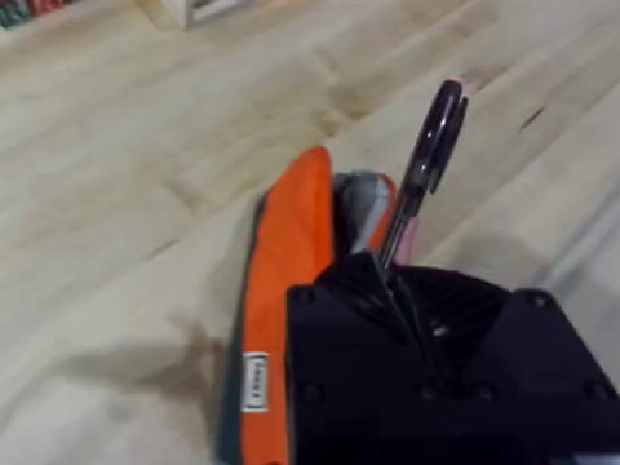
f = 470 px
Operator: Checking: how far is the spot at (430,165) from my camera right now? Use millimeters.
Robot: Roughly 208 mm.
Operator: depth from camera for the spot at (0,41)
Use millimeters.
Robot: It's roughly 385 mm from the lens.
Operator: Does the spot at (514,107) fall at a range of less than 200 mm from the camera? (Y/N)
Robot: N
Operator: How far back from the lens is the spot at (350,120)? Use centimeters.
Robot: Around 45.3 cm.
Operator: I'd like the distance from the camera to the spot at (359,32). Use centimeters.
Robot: It's about 49.9 cm away.
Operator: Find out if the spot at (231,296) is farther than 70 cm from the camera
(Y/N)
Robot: N
